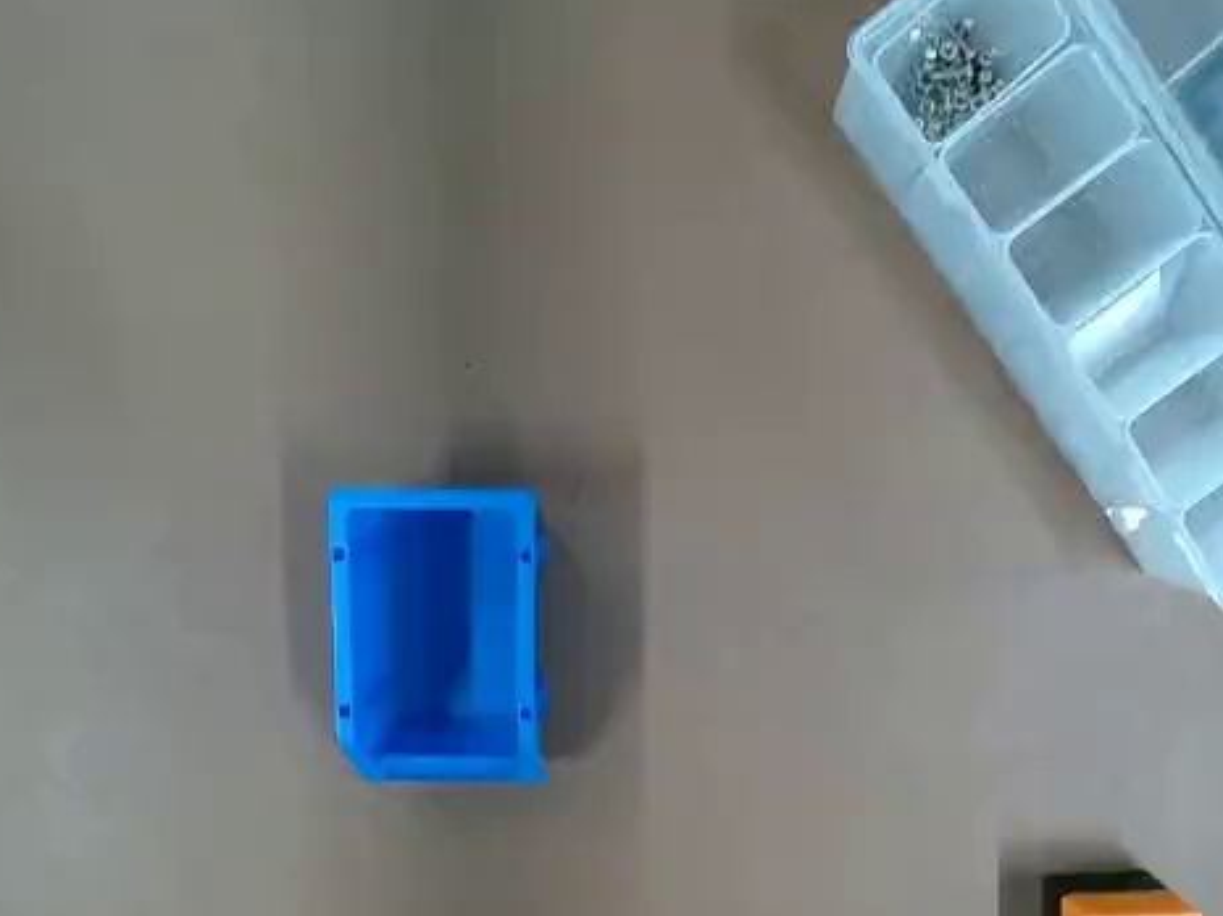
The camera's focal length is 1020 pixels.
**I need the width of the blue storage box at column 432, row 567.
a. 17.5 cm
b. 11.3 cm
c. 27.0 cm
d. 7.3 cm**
b

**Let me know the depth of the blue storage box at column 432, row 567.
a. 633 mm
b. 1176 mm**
a

